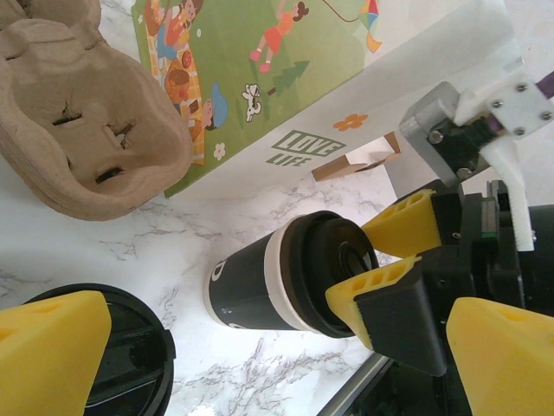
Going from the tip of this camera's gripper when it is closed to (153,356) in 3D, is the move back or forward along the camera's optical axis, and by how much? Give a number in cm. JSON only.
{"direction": "forward", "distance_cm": 7.4}

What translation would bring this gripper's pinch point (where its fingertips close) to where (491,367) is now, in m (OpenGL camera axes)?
(0.049, -0.008, 0.018)

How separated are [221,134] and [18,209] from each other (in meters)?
0.15

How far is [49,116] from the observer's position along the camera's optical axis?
22.2 centimetres

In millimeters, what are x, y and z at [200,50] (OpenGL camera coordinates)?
(-61, 127, -274)

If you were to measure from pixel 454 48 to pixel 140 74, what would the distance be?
0.20 m

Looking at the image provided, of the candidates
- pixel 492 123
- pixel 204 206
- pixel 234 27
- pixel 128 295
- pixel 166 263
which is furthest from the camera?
pixel 204 206

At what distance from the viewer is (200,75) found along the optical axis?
0.901 ft

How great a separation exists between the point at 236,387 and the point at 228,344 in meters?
0.04

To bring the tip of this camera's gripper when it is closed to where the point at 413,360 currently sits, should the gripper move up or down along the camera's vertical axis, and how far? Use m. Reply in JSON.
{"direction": "down", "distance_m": 0.047}

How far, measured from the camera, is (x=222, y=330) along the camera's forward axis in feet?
0.99

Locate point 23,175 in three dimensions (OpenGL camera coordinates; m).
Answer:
(-0.141, 0.017, -0.188)

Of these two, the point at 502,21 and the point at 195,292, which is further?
the point at 195,292

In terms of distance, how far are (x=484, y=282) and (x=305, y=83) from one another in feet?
0.47

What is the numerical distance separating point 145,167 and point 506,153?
7.90 inches

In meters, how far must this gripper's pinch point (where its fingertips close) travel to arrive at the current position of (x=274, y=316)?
0.15

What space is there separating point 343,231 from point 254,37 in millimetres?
148

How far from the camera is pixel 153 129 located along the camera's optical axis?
0.25 meters

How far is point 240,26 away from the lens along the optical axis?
0.799ft

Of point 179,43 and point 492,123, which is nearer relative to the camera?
point 492,123

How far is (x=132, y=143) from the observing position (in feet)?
0.84

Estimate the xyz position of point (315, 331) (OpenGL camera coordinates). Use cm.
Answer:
(2.6, -8.2, -22.2)

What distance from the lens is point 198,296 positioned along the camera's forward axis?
0.30 meters

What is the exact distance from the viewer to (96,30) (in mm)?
230

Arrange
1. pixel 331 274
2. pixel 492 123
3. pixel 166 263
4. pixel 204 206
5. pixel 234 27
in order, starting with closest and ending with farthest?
pixel 492 123 → pixel 331 274 → pixel 234 27 → pixel 166 263 → pixel 204 206

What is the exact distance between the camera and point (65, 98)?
220mm

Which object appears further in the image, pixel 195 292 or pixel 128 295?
pixel 195 292
